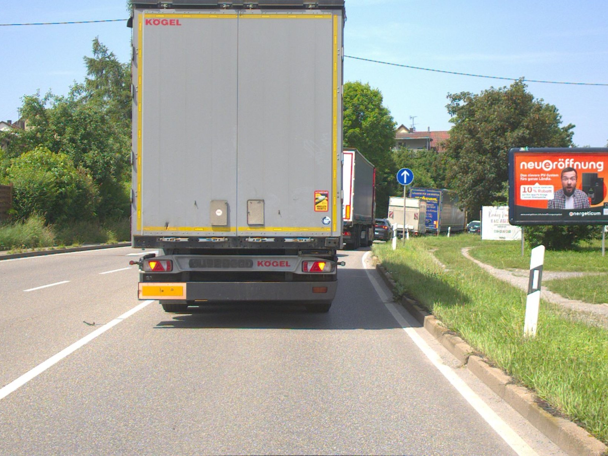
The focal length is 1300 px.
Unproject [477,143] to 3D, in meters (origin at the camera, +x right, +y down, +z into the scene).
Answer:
(9.53, -4.63, 71.60)

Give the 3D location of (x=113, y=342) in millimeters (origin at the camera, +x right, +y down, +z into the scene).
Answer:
(-2086, 1245, 14206)

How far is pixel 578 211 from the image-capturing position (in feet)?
158

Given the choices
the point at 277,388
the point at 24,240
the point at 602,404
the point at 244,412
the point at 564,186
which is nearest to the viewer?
the point at 602,404

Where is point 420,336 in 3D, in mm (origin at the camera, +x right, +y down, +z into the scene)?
(1362, 1256, 15180)

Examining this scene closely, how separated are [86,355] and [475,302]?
19.7ft

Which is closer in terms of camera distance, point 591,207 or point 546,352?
point 546,352

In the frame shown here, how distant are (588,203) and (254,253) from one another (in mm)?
31373

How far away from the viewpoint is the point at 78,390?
1054 cm

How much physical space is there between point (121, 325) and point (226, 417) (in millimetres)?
7054

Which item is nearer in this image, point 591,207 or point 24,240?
point 24,240

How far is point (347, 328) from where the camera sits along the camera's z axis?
52.7 ft

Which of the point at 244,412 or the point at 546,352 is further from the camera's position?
the point at 546,352

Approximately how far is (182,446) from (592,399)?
2757 mm

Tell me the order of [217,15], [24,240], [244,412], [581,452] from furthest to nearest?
1. [24,240]
2. [217,15]
3. [244,412]
4. [581,452]

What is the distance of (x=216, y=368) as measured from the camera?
478 inches

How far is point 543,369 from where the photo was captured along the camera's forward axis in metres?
10.6

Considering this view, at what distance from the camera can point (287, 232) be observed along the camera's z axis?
15.4 m

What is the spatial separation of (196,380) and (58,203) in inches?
1353

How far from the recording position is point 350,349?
13.7m

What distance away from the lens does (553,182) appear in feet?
158

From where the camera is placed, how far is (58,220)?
151 feet

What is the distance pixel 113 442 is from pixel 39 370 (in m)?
3.62
